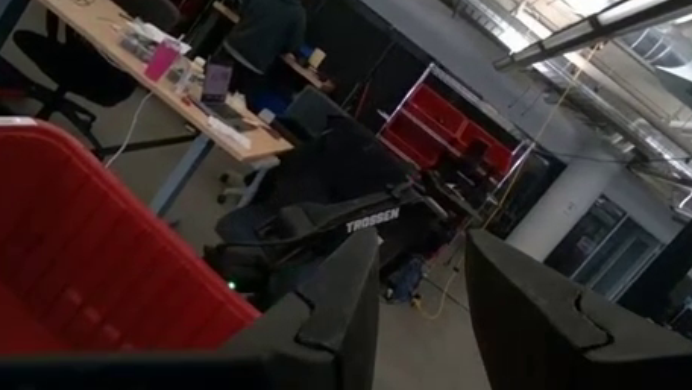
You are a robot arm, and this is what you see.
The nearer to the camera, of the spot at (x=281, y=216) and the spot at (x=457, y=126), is the spot at (x=281, y=216).
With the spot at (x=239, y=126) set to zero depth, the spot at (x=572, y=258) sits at 8.9 ft.
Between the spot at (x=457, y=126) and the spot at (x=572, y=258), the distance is 6.4 ft.
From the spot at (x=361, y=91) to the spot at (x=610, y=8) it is 8.4 ft.
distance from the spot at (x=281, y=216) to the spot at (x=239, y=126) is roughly 5.6 ft
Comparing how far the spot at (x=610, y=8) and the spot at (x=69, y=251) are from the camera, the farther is the spot at (x=610, y=8).
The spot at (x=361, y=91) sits 15.5 ft from the camera.
